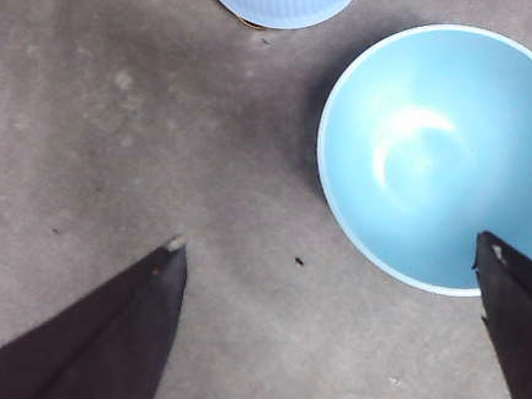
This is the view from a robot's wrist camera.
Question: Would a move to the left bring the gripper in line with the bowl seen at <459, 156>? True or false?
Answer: False.

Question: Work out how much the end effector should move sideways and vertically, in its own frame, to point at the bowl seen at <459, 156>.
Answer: It's 6.8 cm to the right and 5.3 cm down.

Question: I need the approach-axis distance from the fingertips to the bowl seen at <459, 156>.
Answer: About 16.9 cm, forward only.

